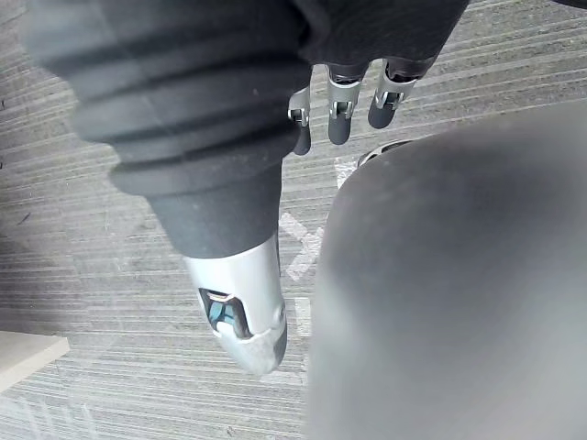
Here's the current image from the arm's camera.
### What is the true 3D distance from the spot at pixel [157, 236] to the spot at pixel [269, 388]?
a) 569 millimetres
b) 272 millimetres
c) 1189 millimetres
a) 569 millimetres

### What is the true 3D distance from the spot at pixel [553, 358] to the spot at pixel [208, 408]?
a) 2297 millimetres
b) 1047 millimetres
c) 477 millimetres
b) 1047 millimetres

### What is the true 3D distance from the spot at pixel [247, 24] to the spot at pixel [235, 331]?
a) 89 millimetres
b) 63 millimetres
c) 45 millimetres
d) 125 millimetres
b) 63 millimetres

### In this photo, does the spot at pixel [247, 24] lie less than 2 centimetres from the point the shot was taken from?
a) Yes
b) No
b) No

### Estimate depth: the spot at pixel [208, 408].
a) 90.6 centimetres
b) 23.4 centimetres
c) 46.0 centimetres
a) 90.6 centimetres

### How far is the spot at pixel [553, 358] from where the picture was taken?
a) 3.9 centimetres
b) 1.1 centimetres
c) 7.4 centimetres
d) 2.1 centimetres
c) 7.4 centimetres

